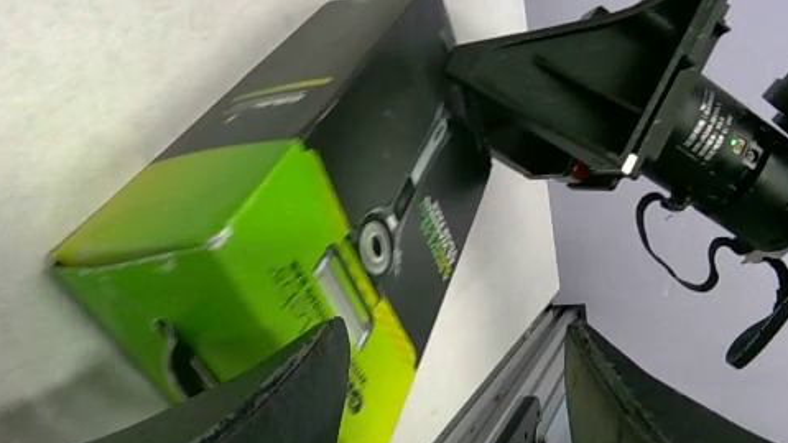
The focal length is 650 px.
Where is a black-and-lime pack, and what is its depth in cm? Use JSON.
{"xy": [316, 200], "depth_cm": 18.4}
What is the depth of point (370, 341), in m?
0.207
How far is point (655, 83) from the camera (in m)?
0.266
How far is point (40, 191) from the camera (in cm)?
16.2
